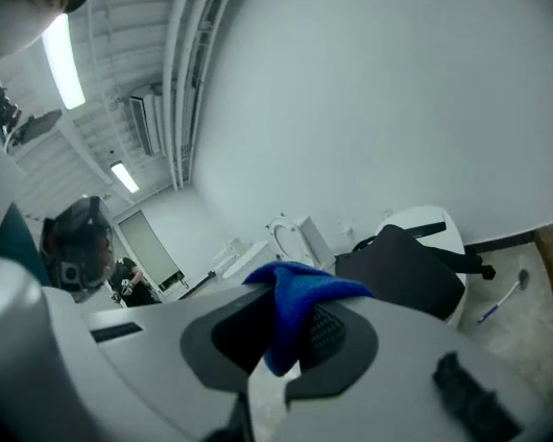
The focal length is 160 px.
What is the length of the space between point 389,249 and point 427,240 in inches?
7.92

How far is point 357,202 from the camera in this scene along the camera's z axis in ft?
3.39

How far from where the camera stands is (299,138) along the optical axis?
106.3 cm

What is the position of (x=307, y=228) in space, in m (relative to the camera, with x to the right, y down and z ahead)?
(0.193, 0.051, 0.981)

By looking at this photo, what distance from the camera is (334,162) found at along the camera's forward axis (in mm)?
985

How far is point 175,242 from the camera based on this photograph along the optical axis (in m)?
3.75

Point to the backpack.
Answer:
(405,269)

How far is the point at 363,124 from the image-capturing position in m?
0.71

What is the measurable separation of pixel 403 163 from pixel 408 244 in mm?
547

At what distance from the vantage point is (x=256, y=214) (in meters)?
2.22

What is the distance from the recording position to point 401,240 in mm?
424

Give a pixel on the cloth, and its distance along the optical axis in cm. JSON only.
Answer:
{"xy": [292, 302], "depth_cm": 8.6}

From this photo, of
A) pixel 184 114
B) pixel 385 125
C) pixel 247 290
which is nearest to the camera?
pixel 247 290

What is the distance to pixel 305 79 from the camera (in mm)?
755

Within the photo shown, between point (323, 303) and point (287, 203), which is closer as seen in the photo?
point (323, 303)

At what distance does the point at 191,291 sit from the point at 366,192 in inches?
171.51

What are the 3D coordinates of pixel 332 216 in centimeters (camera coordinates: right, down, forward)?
(46.7, -3.5, 127.8)

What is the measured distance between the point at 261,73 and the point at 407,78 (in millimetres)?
1006

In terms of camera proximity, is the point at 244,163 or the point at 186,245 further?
the point at 186,245
